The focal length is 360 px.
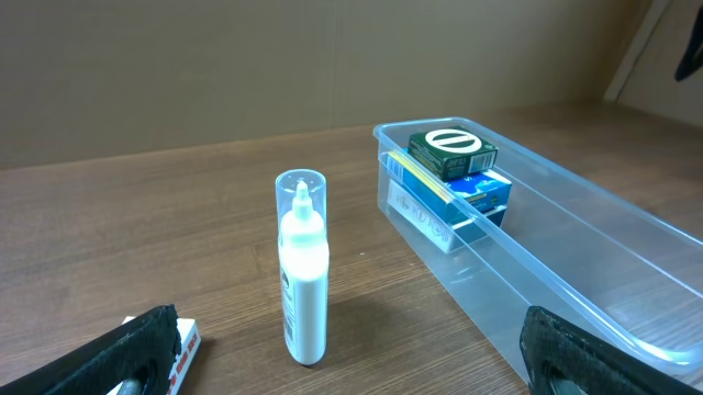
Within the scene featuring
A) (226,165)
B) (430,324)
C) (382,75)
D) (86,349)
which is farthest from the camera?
(382,75)

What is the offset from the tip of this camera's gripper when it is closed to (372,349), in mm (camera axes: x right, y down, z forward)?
(17, 81, 176)

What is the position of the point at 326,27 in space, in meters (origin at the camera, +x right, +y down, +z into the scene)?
(-0.039, -0.266, 0.552)

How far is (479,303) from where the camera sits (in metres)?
0.284

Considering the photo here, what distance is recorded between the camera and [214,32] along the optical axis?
495mm

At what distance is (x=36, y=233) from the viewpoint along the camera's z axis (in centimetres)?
36.9

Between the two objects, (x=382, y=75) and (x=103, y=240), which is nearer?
(x=103, y=240)

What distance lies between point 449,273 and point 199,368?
21.2 cm

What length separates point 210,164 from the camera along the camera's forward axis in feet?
1.691

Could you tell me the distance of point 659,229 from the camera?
26.4cm

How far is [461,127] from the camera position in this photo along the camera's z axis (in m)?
0.386

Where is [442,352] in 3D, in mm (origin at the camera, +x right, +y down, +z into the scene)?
(69, 118, 271)

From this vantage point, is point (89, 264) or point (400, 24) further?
point (400, 24)

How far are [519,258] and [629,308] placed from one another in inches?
6.38

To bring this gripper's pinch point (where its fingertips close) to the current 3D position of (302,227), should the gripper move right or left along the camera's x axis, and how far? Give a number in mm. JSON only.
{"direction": "left", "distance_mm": 27}

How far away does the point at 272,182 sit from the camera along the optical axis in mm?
477

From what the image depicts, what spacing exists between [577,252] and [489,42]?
505 millimetres

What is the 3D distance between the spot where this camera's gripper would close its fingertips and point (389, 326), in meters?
0.209

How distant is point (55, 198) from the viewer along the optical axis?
1.397 ft

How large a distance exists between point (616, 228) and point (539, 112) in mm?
573

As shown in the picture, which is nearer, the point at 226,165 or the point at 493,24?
the point at 226,165

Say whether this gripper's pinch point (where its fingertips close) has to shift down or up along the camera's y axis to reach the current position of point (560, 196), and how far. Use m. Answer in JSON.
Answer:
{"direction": "up", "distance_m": 0.035}

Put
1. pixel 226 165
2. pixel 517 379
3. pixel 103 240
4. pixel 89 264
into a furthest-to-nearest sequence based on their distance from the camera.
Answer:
1. pixel 226 165
2. pixel 103 240
3. pixel 89 264
4. pixel 517 379

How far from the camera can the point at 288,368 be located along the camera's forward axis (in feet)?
0.837

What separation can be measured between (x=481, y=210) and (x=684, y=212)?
321mm

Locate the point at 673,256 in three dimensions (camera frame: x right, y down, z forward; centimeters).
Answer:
(23.9, 4.3, 26.1)

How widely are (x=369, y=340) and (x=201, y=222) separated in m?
0.233
